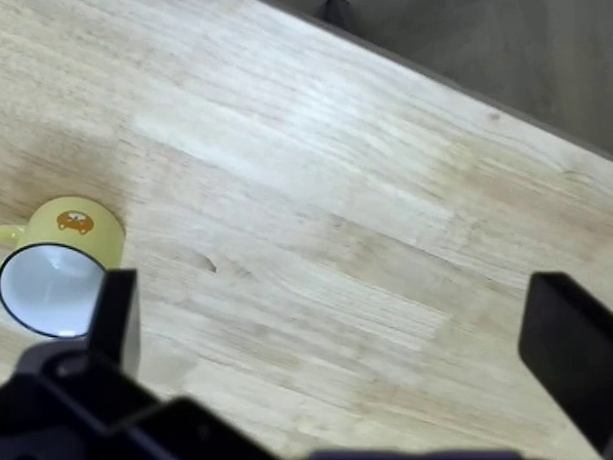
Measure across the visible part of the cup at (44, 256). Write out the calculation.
Physical size: about 11.1 cm
Endpoints: (14, 318), (74, 196)
Size in the image = sqrt((74 - 14)^2 + (318 - 196)^2) = 136 px
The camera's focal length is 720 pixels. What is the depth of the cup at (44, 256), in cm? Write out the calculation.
Distance = focal length * physical size / size in the image = 720 * 11.1 / 136 = 58.8 cm
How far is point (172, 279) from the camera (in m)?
0.664
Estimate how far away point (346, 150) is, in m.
0.585
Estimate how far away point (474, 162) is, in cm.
58.3
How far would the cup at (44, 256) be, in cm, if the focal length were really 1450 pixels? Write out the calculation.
Distance = focal length * physical size / size in the image = 1450 * 11.1 / 136 = 118.3 cm
